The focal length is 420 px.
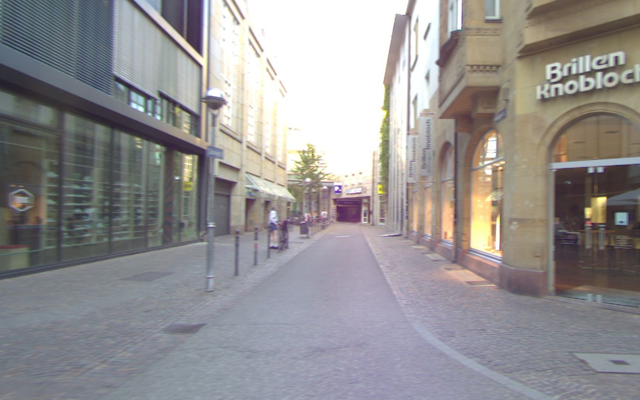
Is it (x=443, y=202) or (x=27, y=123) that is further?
(x=443, y=202)

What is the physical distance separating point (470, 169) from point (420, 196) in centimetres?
794

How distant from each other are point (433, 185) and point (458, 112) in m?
5.24

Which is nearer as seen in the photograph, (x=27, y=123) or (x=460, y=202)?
(x=27, y=123)

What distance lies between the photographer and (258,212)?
103 ft

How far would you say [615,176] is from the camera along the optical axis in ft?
60.0

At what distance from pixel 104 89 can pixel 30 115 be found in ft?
7.63

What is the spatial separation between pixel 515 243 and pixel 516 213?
0.52 m

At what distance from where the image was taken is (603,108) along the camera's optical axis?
6.38 m

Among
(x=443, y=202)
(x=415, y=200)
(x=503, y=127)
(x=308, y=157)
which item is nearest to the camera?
(x=503, y=127)

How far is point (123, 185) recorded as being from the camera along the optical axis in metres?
16.0

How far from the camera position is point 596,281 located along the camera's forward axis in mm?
8318

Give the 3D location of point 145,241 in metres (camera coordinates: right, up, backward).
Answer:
(-6.11, -1.40, -15.35)

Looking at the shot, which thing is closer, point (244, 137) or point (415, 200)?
point (415, 200)

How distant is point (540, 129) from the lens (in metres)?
7.07

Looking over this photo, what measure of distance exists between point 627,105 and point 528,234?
2497mm

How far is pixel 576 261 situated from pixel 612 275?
188 centimetres

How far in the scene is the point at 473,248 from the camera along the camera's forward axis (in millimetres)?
10655

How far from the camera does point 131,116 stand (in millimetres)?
12255

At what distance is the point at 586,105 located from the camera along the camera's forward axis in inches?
258

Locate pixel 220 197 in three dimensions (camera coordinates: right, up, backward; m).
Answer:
(-5.73, 0.16, -24.83)

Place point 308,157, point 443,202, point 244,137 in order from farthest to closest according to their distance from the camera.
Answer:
1. point 308,157
2. point 244,137
3. point 443,202

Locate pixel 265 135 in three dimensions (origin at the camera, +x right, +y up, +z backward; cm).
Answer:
(-438, 502, -3456)
